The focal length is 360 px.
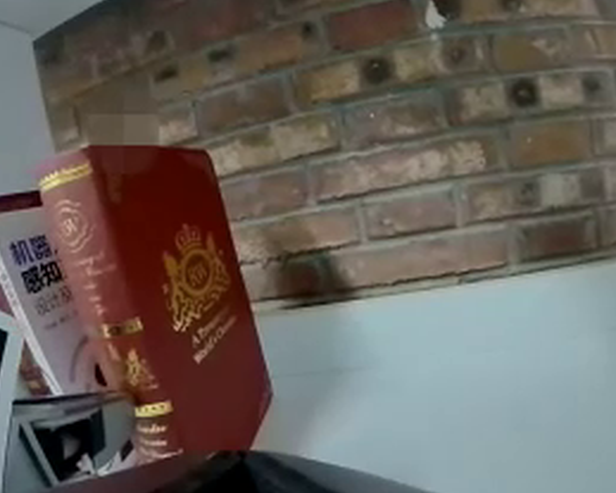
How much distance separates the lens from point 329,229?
464mm

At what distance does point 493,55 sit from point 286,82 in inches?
9.97

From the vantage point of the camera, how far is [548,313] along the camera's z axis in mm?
371

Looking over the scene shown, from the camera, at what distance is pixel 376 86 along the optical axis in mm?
424

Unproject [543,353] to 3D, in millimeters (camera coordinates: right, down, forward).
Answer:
(230, 97, 317)

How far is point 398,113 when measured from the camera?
16.84 inches

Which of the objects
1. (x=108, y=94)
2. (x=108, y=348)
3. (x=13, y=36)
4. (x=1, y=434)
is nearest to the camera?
(x=1, y=434)

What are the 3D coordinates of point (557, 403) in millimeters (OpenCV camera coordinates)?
(210, 122, 259)

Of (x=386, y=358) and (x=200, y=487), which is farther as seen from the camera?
(x=386, y=358)

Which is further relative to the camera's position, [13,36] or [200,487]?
[13,36]

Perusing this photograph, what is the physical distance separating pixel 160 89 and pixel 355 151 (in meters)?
0.271

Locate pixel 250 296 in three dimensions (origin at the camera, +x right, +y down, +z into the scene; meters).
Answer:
(-0.078, 0.069, 0.490)

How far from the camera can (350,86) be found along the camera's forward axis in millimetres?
426

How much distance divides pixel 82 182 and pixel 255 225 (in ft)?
0.991

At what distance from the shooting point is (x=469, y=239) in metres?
0.450

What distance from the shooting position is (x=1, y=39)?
308 mm

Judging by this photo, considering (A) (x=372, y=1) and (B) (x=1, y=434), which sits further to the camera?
(A) (x=372, y=1)

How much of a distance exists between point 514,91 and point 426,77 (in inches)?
4.33

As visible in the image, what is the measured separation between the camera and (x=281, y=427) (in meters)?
0.298

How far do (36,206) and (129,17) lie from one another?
12.67 inches

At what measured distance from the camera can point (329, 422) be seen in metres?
0.297

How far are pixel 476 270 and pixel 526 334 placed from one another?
115 mm

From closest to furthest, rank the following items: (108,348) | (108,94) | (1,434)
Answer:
1. (1,434)
2. (108,348)
3. (108,94)
